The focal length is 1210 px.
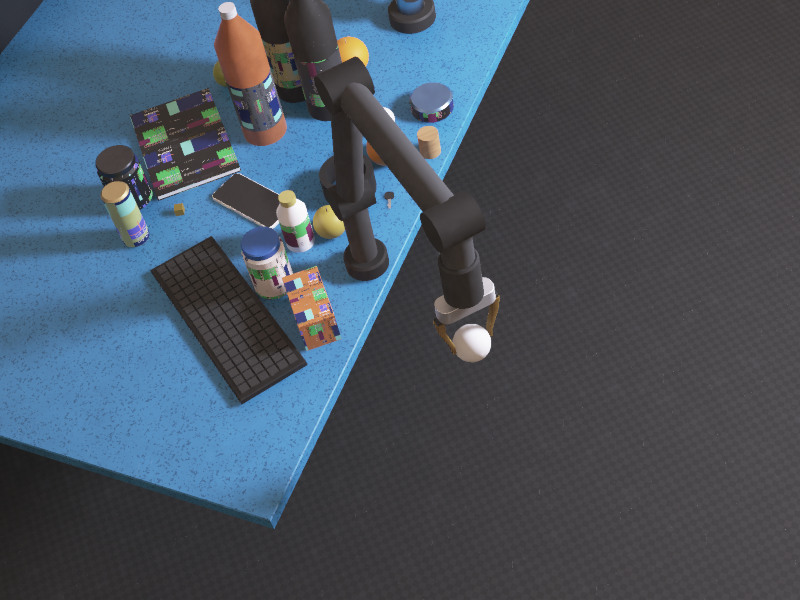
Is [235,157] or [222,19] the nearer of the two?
[222,19]

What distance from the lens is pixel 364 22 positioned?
2.578m

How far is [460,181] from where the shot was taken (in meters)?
3.229

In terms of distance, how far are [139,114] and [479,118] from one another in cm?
116.4

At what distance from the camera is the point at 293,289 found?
2.074 meters

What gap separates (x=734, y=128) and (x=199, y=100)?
148.8 centimetres

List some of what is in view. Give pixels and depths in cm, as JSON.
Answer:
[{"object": "jar", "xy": [266, 261], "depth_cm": 207.2}, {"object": "keyboard", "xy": [228, 319], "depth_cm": 212.7}]

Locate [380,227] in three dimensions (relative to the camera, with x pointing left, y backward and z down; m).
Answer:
(0.036, -2.226, -0.133)

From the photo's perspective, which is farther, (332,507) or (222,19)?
(332,507)

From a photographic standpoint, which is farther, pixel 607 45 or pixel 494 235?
pixel 607 45

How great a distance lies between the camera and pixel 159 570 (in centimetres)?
266.0

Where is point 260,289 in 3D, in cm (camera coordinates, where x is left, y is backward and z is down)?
(24.6, -213.5, -1.9)

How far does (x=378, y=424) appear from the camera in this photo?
2808 mm

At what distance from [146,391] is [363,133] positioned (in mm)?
678

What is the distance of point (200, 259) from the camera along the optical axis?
2.216 m

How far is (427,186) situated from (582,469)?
124.6 centimetres

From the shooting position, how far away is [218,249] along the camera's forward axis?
7.311 ft

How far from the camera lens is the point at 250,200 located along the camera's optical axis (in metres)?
2.300
